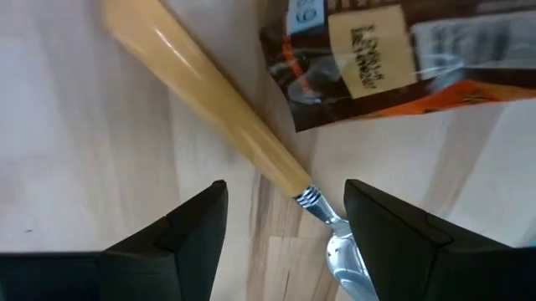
- Quick one: fingertip distance to the wooden handle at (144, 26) (millimeters)?
- 81 mm
